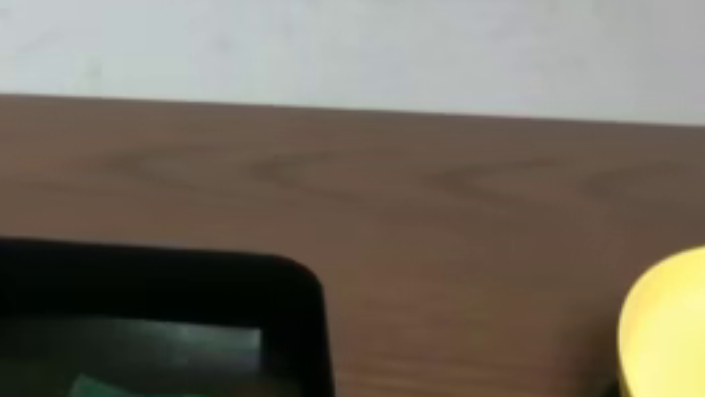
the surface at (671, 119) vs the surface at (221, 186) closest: the surface at (221, 186)
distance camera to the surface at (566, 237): 19.9 in
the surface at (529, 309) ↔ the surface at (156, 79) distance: 11.8 in
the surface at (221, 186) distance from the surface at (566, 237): 7.6 in
